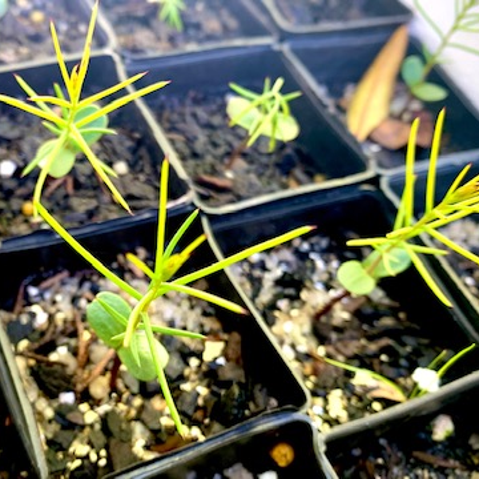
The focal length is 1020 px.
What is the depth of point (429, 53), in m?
0.287
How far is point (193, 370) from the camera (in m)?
0.234
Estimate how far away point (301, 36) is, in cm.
28.6
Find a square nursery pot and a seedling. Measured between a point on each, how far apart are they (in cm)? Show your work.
Square nursery pot: at (350, 319), depth: about 24.8 cm
Seedling: at (136, 319), depth: about 18.3 cm
Offset in the image plane: about 5.2 cm
Depth offset = 24.8 - 18.3 = 6.5 cm
Distance = sqrt(offset in the image plane^2 + depth offset^2) = sqrt(5.2^2 + 6.5^2) = 8.3 cm
